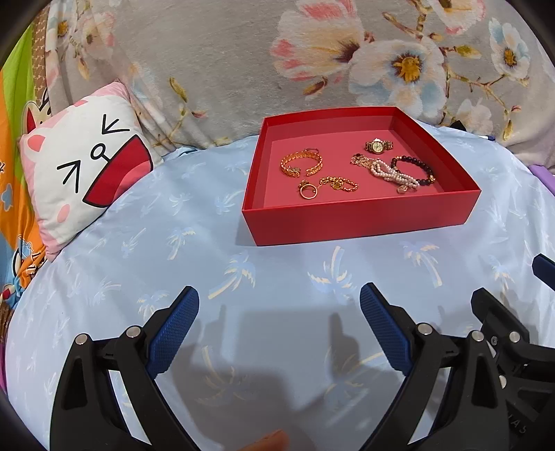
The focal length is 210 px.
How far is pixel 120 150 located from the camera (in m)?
0.34

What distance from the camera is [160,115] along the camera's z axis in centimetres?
42.0

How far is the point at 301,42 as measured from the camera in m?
0.28

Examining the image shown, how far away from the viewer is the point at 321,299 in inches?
6.08

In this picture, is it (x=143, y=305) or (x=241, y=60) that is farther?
(x=241, y=60)

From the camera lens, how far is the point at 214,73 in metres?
0.34

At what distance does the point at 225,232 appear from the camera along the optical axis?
23.2cm

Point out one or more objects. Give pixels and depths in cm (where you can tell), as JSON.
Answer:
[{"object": "gold watch", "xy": [377, 146], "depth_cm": 28.1}, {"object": "pearl strand", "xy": [392, 175]}, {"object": "cat-face cushion", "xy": [83, 173]}, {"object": "dark bead bracelet", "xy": [422, 165]}, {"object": "red tray", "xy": [347, 222], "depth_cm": 17.8}, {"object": "gold chain bracelet", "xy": [300, 163]}]

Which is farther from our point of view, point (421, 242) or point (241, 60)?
point (241, 60)

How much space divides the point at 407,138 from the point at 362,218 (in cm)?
22.7

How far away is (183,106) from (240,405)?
0.53 m

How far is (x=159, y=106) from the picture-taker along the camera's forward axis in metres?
0.40

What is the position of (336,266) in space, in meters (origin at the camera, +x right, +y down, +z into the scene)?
(0.050, 0.035, 0.175)

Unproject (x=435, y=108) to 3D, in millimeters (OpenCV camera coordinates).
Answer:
(347, -257, 319)

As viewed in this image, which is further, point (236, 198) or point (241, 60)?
point (241, 60)

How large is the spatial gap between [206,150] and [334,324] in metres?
0.41

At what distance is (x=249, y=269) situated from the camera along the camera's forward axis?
7.40 inches

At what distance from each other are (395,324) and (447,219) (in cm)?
16.8
